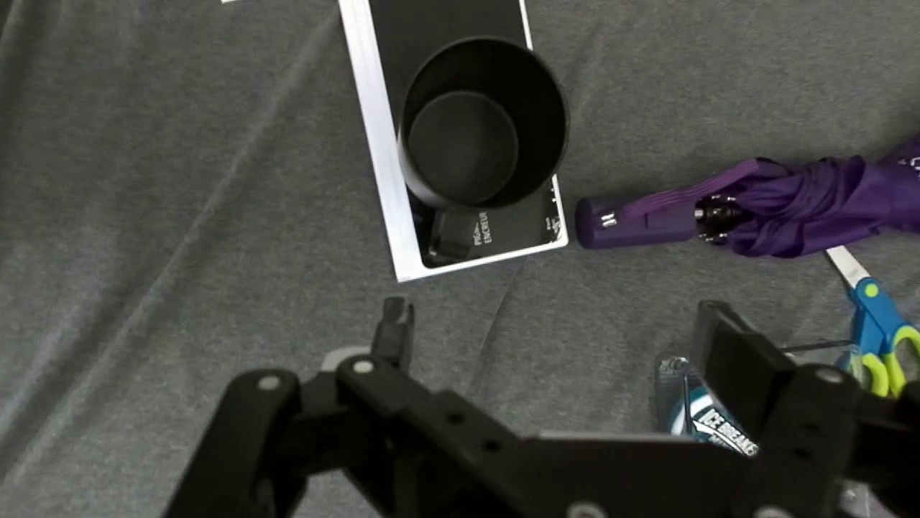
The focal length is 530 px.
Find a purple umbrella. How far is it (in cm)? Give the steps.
Pixel: (822, 203)
Opposite edges: (745, 161), (758, 255)
Apparent size = √((758 − 745)² + (255 − 161)²) = 95 px
Physical size ≈ 7.0 cm
Depth = focal length × physical size / apparent size = 530 × 7.0 / 95 = 39.1 cm
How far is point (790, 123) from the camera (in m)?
0.414
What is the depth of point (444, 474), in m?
0.086
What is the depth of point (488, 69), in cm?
29.4
